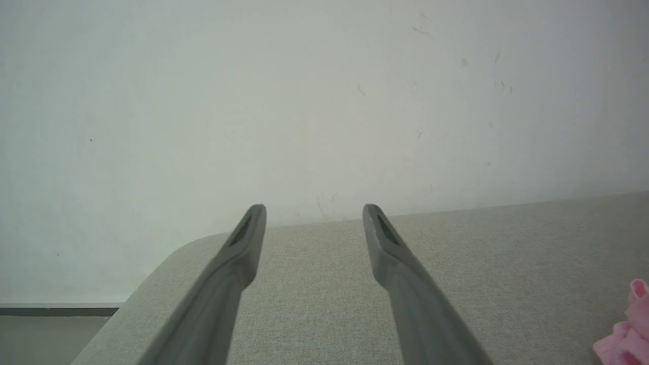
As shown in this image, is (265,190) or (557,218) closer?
(557,218)

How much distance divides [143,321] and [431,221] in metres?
0.442

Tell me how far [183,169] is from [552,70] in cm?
82.6

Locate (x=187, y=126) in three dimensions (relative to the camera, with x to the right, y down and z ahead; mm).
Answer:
(-304, -113, 552)

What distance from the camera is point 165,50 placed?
0.492 m

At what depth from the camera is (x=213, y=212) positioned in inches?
25.12

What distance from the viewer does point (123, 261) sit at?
71.9 centimetres

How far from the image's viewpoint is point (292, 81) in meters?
0.502

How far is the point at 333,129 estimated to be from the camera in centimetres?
53.7

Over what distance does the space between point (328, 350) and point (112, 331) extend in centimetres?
29.6

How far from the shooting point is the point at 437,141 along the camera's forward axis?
536mm

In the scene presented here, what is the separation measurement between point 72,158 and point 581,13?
3.800ft

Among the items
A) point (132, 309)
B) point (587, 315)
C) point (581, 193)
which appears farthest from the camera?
point (581, 193)

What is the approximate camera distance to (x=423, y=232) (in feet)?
1.249

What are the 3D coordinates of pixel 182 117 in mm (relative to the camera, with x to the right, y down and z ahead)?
(-312, -133, 544)

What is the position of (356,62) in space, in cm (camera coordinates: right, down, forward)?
(6.5, -22.4, 48.1)

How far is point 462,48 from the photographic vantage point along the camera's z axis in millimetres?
459

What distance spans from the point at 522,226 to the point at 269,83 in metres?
0.507

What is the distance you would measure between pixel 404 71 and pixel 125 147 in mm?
653

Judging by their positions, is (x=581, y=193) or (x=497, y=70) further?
(x=581, y=193)

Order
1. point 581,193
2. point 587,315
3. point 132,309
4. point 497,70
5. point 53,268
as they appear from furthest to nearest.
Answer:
1. point 53,268
2. point 581,193
3. point 497,70
4. point 132,309
5. point 587,315

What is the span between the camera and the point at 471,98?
49.5 cm

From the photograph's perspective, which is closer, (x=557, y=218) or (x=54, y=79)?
(x=557, y=218)
